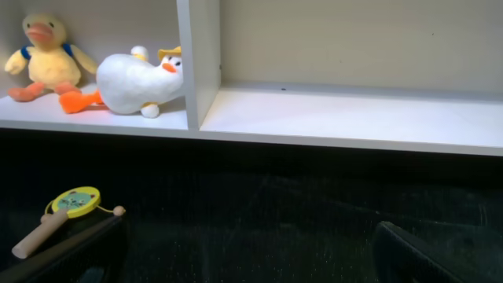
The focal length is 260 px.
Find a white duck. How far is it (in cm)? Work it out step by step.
Position in the image: (138, 86)
Endpoints: (120, 113), (122, 54)
Size in pixels = sqrt((122 - 120)**2 + (113 - 54)**2) = 59 px
Actual size ~ 7.4 cm
Depth = focal length * actual size / size in pixels = 260 * 7.4 / 59 = 32.6 cm
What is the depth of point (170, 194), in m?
0.345
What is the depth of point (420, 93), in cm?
44.9
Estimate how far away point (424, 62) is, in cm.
44.2
